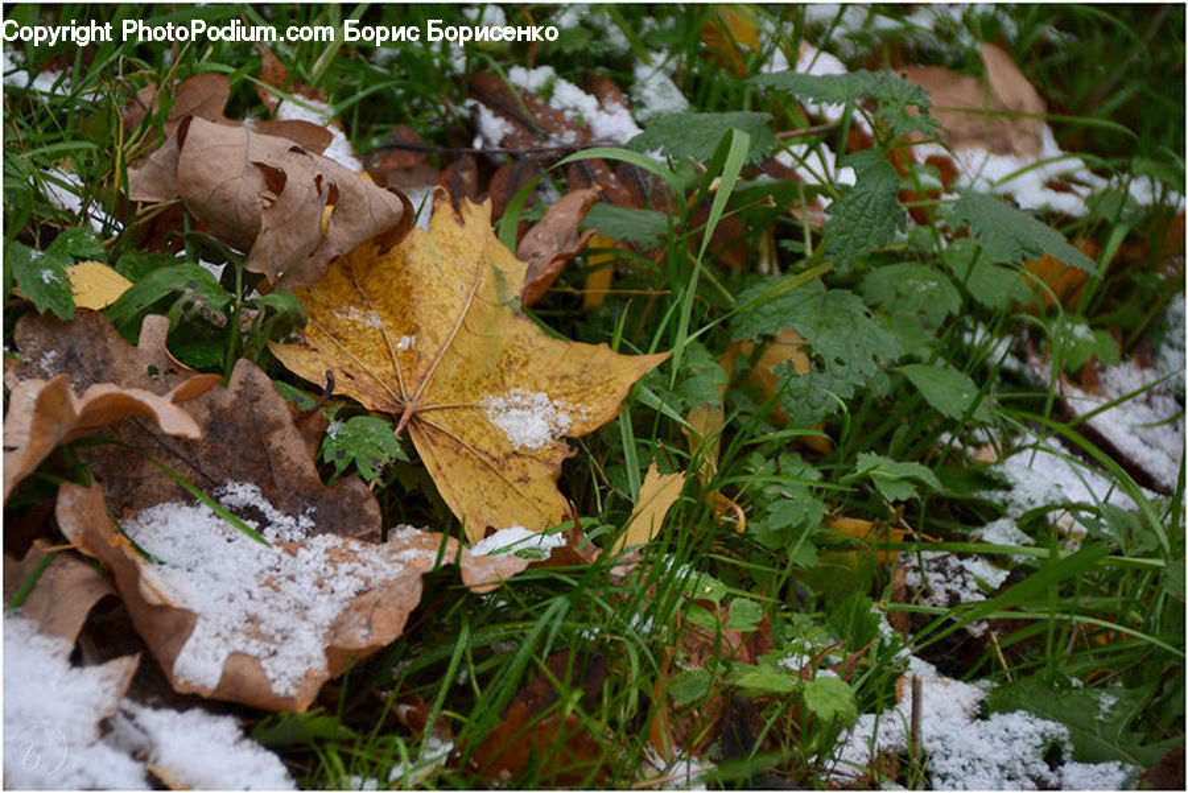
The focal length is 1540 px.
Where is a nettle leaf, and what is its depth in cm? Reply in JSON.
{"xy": [862, 89], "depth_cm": 50.5}
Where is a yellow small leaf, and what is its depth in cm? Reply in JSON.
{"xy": [651, 507], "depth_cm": 44.2}
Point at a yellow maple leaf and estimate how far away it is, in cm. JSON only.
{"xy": [462, 364], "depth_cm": 45.5}
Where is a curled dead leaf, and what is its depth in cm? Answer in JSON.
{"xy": [251, 598], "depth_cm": 38.5}
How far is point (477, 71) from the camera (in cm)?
59.8
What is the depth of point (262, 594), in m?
0.387
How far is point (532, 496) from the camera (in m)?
0.439
